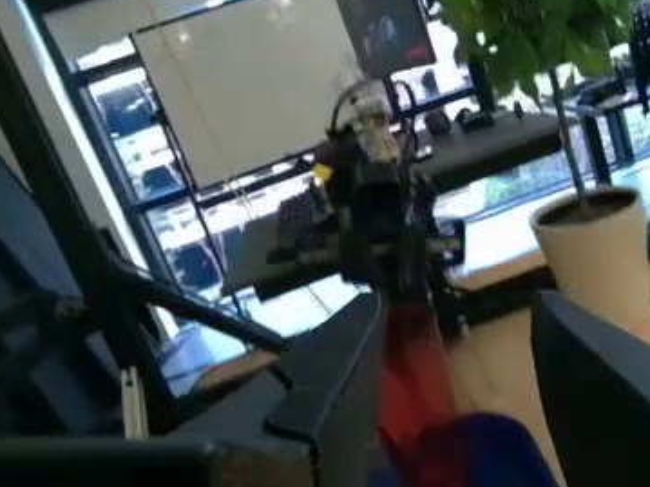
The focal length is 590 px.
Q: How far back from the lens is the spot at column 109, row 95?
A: The range from the camera to the spot at column 109, row 95 is 348.1 centimetres.
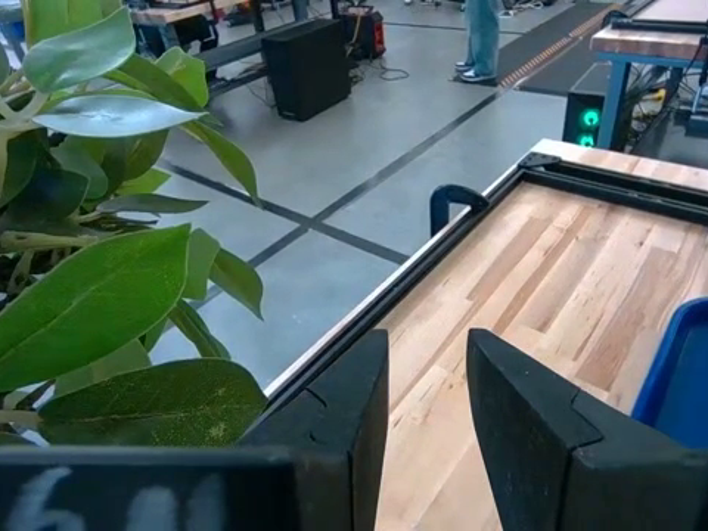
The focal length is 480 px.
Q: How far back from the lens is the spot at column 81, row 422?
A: The range from the camera to the spot at column 81, row 422 is 10.0 centimetres.
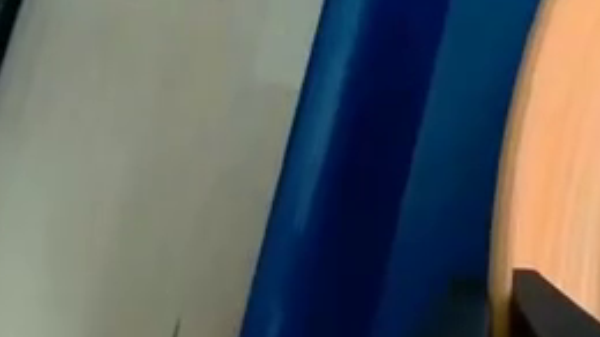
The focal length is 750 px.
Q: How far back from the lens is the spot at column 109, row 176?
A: The range from the camera to the spot at column 109, row 176 is 16.7 centimetres.
